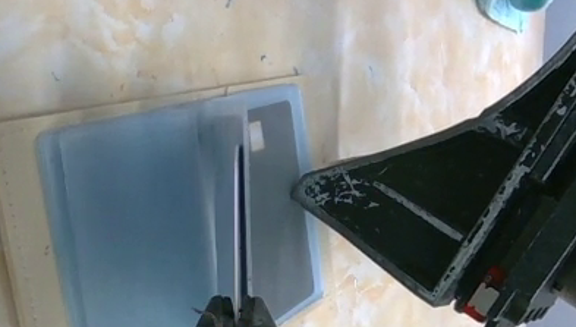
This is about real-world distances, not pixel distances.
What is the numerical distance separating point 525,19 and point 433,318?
271 mm

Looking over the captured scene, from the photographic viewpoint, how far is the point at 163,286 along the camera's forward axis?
21.7 centimetres

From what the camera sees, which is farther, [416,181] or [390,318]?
[390,318]

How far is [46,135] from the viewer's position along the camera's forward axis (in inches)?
7.11

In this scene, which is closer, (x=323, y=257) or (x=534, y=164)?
(x=534, y=164)

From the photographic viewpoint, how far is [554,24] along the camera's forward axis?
0.631 meters

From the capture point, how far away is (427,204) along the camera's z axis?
9.26 inches

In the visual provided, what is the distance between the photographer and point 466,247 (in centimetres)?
21.2

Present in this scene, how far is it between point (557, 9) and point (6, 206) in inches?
23.77

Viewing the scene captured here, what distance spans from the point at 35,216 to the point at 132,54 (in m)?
0.063

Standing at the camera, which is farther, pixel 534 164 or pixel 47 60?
pixel 534 164

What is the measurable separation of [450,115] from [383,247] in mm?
208

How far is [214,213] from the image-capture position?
0.240 metres

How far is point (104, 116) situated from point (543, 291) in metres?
0.151

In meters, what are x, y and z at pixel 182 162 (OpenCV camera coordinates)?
(-0.038, 0.000, 0.225)

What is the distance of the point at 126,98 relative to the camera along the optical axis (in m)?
0.206

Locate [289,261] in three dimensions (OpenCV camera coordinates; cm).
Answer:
(0.0, 4.3, 27.5)

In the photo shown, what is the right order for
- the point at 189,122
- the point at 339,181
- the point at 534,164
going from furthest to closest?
the point at 339,181, the point at 189,122, the point at 534,164

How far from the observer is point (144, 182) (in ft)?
0.694

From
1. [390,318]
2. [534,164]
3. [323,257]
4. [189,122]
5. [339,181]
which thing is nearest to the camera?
[534,164]

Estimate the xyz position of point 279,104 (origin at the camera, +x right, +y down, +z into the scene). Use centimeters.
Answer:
(-0.4, -2.4, 27.3)

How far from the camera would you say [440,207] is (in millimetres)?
232

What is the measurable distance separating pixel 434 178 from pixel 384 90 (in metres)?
0.123
